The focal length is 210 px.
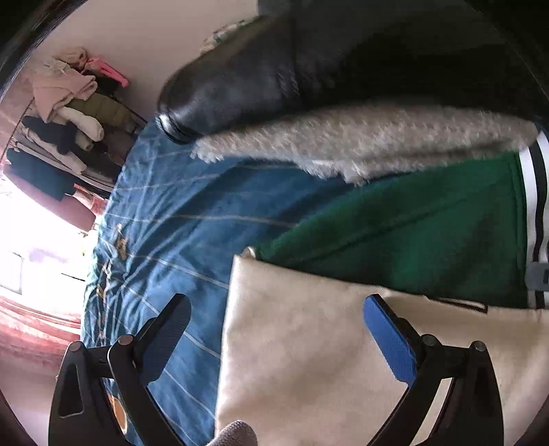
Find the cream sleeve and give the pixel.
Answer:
(308,361)

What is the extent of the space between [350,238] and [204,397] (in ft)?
0.667

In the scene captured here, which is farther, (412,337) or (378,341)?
(378,341)

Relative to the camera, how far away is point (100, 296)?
32.3 centimetres

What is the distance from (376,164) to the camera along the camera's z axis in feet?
0.474

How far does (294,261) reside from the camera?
158 mm

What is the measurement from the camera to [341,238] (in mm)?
147

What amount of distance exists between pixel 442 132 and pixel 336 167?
9.5 centimetres

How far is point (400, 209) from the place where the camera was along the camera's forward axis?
0.430 ft

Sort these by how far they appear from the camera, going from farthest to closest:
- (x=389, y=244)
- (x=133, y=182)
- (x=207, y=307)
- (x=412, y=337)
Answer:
(x=133, y=182)
(x=207, y=307)
(x=389, y=244)
(x=412, y=337)

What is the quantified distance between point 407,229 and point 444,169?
60 millimetres

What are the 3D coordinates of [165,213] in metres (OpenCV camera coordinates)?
(-0.158, -0.027, 0.272)

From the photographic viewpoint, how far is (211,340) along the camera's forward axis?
172mm

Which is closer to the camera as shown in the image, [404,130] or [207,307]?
[404,130]

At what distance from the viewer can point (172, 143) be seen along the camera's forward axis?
1.127 ft

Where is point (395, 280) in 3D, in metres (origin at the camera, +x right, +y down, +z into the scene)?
(0.080, 0.032, 0.121)

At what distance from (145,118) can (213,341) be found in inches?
73.06

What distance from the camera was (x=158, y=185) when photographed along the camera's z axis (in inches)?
12.32
